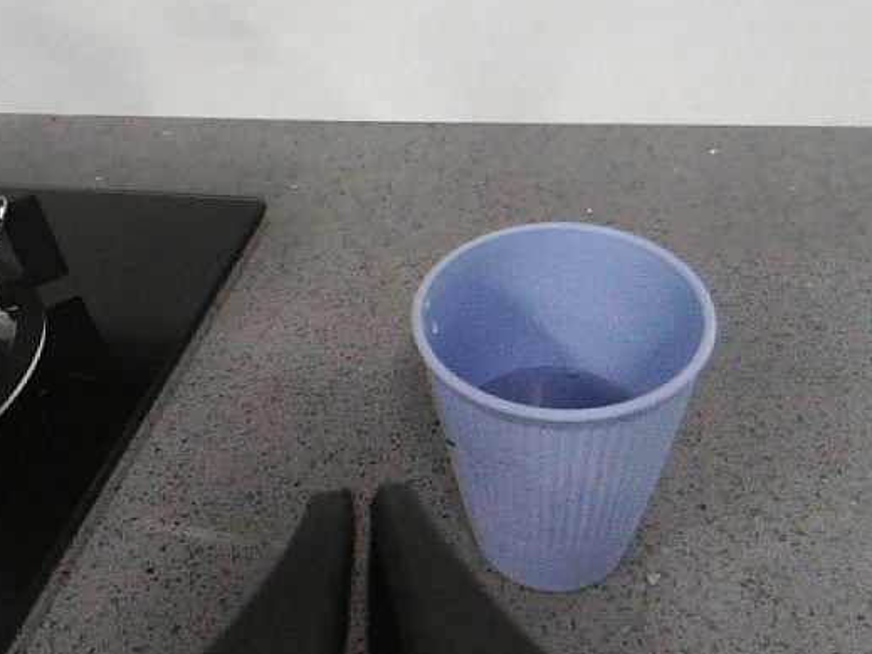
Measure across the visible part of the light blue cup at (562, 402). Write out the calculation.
True size: about 7.8 cm
Edge pixels: (416, 340), (671, 449)
Size in pixels = sqrt((671 - 416)^2 + (449 - 340)^2) = 277 px
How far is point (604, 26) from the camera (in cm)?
47.2
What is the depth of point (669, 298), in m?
0.237
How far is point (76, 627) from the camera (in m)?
0.295
